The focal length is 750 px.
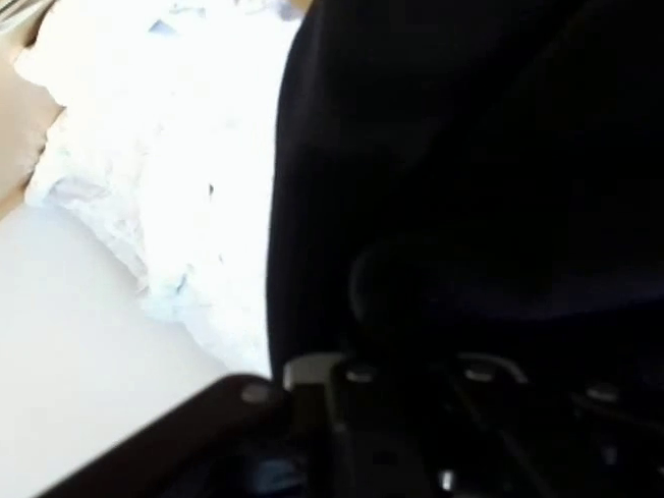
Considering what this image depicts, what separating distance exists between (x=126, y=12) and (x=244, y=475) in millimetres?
1052

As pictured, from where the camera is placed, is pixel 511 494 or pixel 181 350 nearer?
pixel 511 494

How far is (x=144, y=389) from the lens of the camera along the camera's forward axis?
7.755 ft

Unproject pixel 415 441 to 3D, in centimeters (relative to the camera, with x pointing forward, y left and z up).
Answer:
(10.1, -1.1, -2.6)

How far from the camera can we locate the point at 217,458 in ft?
0.358

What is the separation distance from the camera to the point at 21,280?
2.242m

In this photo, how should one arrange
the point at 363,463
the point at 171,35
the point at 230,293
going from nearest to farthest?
the point at 363,463 → the point at 171,35 → the point at 230,293

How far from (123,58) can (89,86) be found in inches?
4.16

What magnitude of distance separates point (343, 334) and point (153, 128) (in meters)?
1.280

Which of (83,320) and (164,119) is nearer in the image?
(164,119)

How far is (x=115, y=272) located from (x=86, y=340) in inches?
9.63

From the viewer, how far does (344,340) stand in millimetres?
152

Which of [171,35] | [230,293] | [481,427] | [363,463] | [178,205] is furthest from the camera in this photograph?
[230,293]

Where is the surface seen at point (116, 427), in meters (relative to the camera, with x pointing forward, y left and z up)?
(2.298, 0.684, -0.567)

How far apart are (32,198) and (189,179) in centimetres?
100.4

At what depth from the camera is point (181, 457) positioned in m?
0.102

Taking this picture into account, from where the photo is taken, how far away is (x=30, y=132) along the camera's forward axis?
1680mm

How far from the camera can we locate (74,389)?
2256 mm

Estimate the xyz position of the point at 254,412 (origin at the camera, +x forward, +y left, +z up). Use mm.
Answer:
(117, 12, -26)

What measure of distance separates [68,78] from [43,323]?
126.8cm

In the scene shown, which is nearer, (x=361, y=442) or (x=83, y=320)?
(x=361, y=442)

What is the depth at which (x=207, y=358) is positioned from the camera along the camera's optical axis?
2485mm

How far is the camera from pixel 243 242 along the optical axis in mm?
1593
